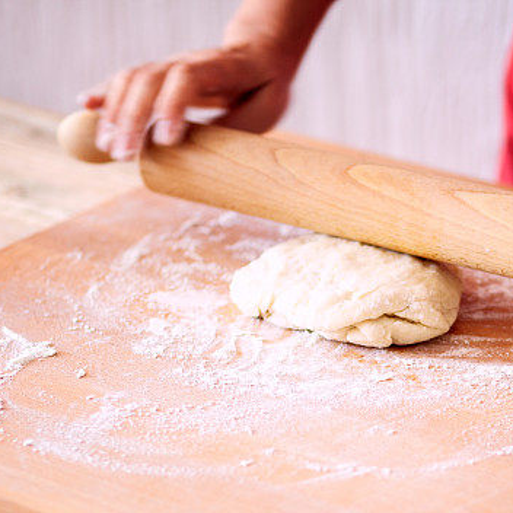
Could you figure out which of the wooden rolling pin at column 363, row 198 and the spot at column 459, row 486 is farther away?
The wooden rolling pin at column 363, row 198.
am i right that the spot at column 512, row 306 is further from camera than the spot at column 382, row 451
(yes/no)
Yes.
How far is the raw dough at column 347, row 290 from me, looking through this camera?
96.3 centimeters.
